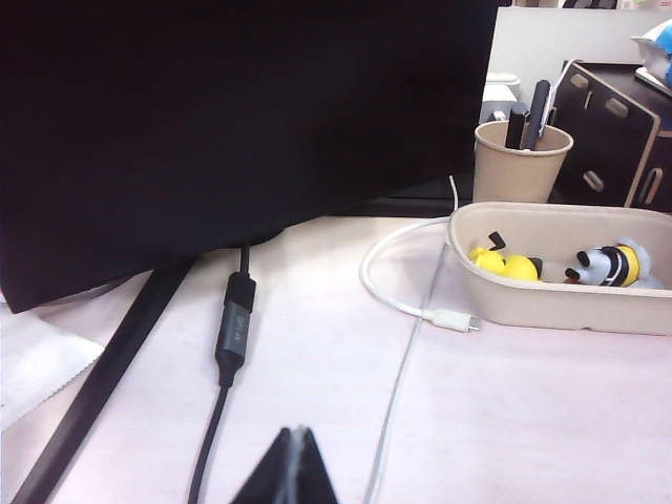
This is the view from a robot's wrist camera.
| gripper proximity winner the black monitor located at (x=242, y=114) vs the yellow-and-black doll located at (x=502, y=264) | black monitor |
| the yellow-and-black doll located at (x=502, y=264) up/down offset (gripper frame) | down by 94 mm |
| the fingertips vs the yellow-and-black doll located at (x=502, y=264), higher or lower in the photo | lower |
